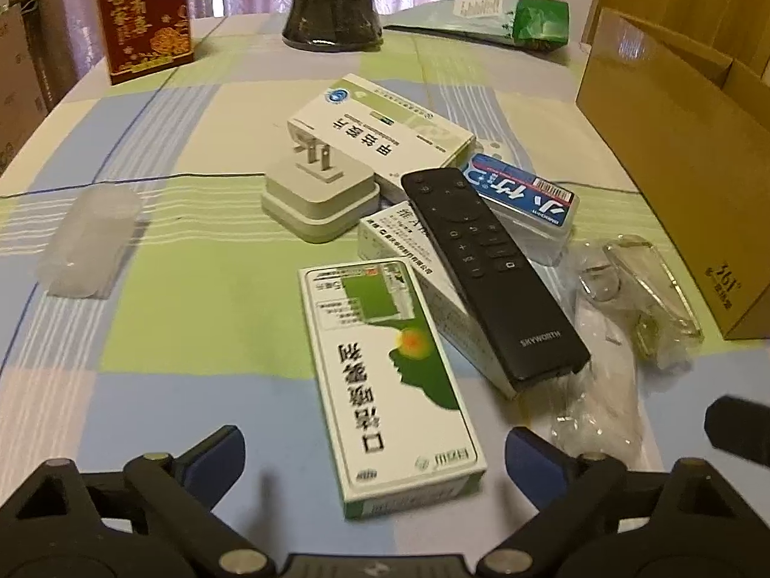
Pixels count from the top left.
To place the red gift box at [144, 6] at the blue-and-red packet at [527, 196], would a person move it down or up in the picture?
down
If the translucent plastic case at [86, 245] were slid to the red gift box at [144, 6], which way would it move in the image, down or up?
up
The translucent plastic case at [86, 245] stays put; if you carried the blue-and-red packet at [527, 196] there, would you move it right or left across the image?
left
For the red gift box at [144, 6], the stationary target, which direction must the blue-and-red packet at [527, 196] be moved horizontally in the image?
left
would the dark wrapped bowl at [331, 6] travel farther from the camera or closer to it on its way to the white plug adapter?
closer
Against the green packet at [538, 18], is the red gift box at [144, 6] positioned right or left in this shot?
left
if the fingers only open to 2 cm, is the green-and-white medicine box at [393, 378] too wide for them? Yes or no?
yes
